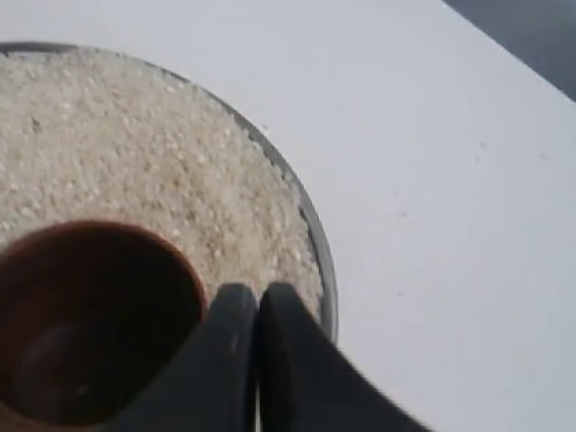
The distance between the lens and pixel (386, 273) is 34 cm.
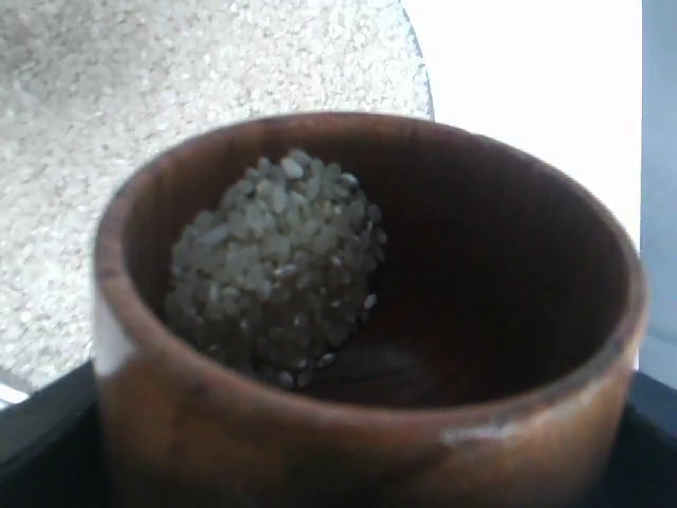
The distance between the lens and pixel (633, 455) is 7 cm.
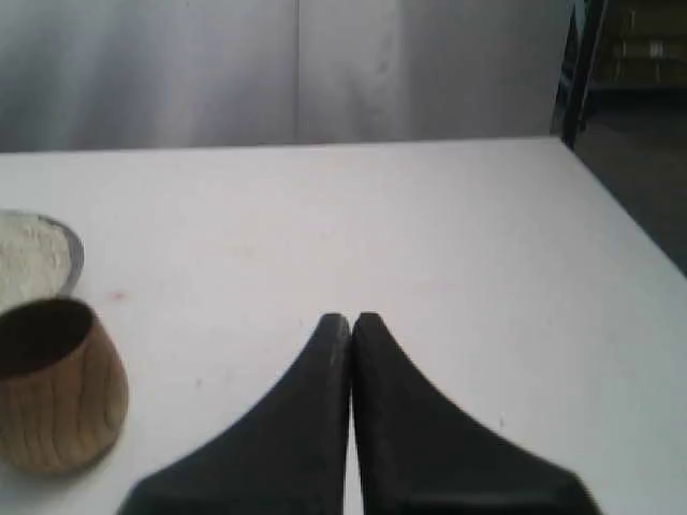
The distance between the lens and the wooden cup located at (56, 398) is 27 cm.
